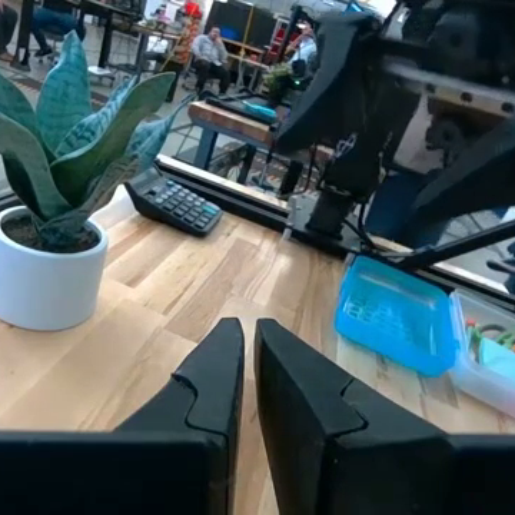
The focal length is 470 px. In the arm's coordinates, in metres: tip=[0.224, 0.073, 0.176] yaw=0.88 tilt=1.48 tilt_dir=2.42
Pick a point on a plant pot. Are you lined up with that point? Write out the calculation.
Plant pot: pixel (40, 283)
Going straight down, the gripper lands: below the image
Gap right in the image ≈ -0.113 m
Gap up in the image ≈ 0.239 m
Image right, in the arm's axes = (cos(yaw), sin(yaw)) = (cos(0.88), sin(0.88)) = (0.637, 0.771)
Image up, in the arm's axes = (-sin(yaw), cos(yaw)) = (-0.771, 0.637)
Move = gap right × image right + gap up × image up = -0.113 × (0.637, 0.771) + 0.239 × (-0.771, 0.637) = (-0.256, 0.065) m
Goal = tip + move = (0.224, 0.073) + (-0.256, 0.065) = (-0.032, 0.138) m
Length of the move = √((-0.256)² + 0.065²) = 0.264 m
Lined up (within 0.02 m)? 0.264 ≥ 0.02, so no
